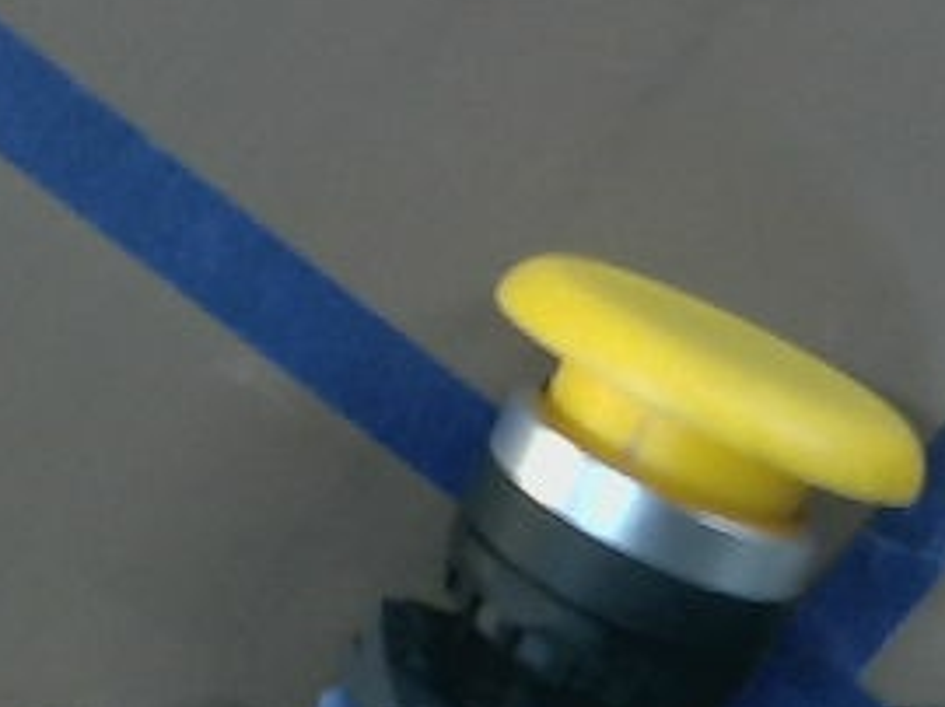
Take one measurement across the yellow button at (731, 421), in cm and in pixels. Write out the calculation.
True size ~ 3.6 cm
Edge pixels: (501, 306), (896, 503)
Size in the image = sqrt((896 - 501)**2 + (503 - 306)**2) = 441 px
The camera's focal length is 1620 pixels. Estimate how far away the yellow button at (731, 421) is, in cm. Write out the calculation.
Distance from the camera = focal length * true size / size in the image = 1620 * 3.6 / 441 = 13.2 cm
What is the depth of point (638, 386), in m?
0.131
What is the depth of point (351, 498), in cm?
16.2
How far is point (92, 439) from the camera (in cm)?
15.9
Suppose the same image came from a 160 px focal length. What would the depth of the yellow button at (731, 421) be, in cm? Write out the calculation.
Distance from the camera = focal length * true size / size in the image = 160 * 3.6 / 441 = 1.3 cm
